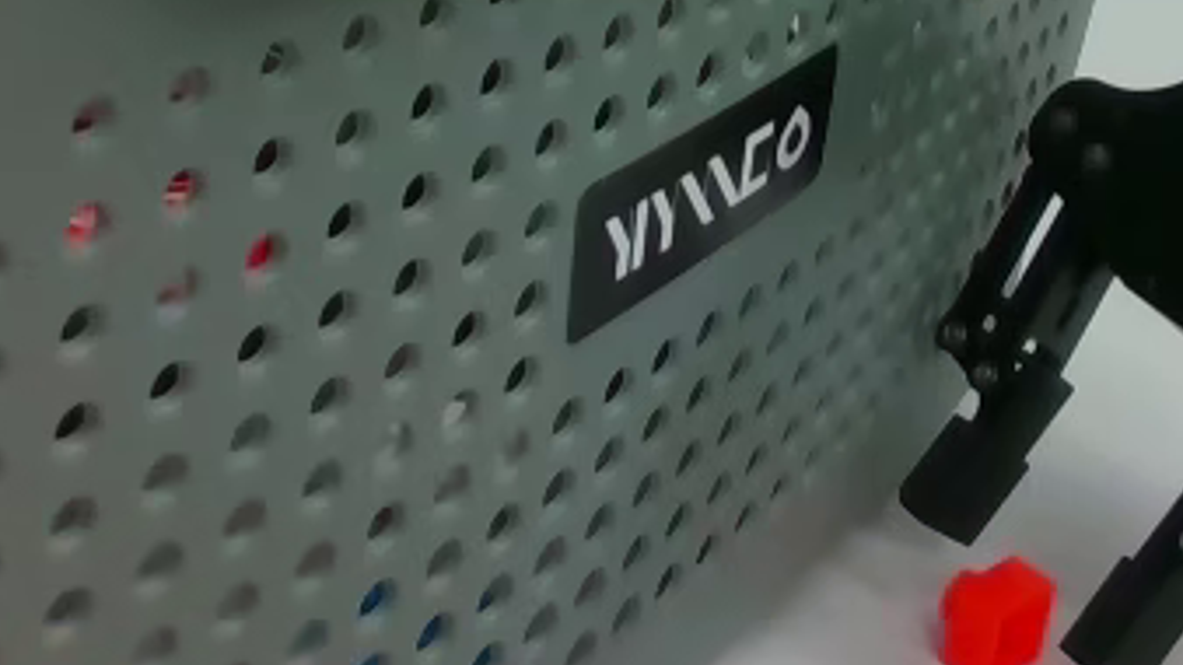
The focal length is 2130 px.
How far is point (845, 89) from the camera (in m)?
0.30
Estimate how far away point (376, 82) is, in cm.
20.6
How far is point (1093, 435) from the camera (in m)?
0.42
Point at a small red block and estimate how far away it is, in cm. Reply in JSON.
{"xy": [988, 621], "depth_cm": 34.7}
